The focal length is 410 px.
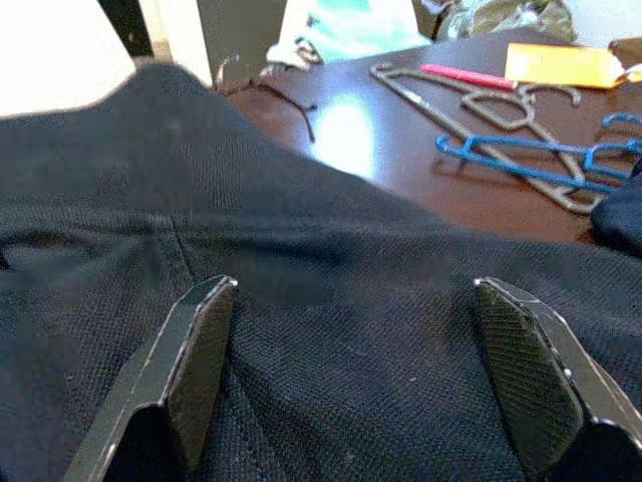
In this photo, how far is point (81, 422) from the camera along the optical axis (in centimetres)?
8.9

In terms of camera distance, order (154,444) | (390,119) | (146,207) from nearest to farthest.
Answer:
(154,444), (146,207), (390,119)

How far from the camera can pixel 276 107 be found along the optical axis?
0.499m

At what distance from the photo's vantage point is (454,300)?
0.113 m

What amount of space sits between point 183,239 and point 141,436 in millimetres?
72

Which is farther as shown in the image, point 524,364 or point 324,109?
point 324,109

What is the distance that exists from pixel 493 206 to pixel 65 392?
0.343 metres

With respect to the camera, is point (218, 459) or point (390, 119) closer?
point (218, 459)

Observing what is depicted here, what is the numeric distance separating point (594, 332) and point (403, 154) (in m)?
0.335

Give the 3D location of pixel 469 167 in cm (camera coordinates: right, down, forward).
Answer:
(14.3, -7.4, 40.3)

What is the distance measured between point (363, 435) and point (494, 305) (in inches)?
1.75

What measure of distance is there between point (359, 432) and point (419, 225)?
72mm

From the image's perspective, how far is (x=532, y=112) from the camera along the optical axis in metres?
0.473

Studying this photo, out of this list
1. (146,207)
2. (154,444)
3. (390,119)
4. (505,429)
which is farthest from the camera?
(390,119)

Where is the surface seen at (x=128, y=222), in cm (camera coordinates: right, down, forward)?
(-6.2, -0.6, 13.1)

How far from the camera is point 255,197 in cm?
13.6

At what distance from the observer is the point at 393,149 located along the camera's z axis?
0.430m

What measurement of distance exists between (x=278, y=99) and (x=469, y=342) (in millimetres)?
467

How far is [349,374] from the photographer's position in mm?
97

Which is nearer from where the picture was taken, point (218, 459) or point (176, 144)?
point (218, 459)

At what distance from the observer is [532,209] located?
0.357 metres

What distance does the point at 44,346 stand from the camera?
99 millimetres

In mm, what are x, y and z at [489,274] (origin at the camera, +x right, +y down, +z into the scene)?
(49, 9, 122)
